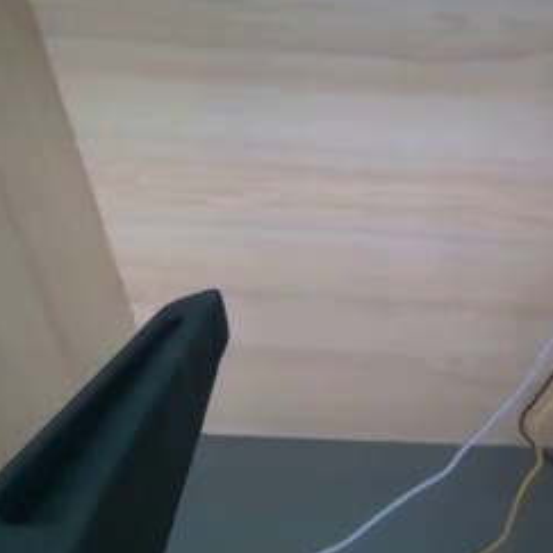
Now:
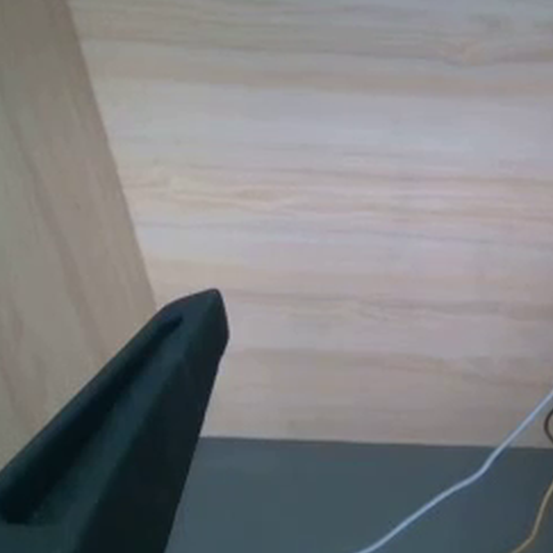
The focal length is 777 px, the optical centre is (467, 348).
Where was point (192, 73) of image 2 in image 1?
[156, 69]
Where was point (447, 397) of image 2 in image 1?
[421, 394]
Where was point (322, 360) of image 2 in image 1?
[294, 357]
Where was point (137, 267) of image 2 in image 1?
[108, 264]
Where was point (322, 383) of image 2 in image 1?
[295, 380]
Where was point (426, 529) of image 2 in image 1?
[399, 526]
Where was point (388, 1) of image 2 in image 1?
out of view
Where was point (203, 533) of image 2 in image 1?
[176, 530]
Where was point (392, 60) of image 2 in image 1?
[355, 57]
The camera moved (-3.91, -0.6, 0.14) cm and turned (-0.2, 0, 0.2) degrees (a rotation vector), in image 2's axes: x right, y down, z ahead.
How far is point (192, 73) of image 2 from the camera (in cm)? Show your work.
Match in image 1: (156, 69)
Lens distortion: small
Corrected for the turn = (156, 69) rotated by (0.2, 0, -0.2) degrees = (155, 67)
Disparity in x = 155 - 192 = -37 px
Pixels from centre = 155 - 467 = -312 px
Depth = (focal length * move right - pixels from centre * move ahead) / disparity = (777 * (-3.91) - (-312) * 0.14) / (-37) = (-3038.07 - (-43.68)) / (-37) = -2994.39 / (-37) = 80.9 cm
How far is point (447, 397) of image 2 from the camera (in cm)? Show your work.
Match in image 1: (421, 394)
Lens distortion: small
Corrected for the turn = (421, 394) rotated by (0.2, 0, -0.2) degrees = (421, 391)
Disparity in x = 421 - 447 = -26 px
Pixels from centre = 421 - 467 = -46 px
Depth = (focal length * move right - pixels from centre * move ahead) / disparity = (777 * (-3.91) - (-46) * 0.14) / (-26) = (-3038.07 - (-6.44)) / (-26) = -3031.63 / (-26) = 116.6 cm
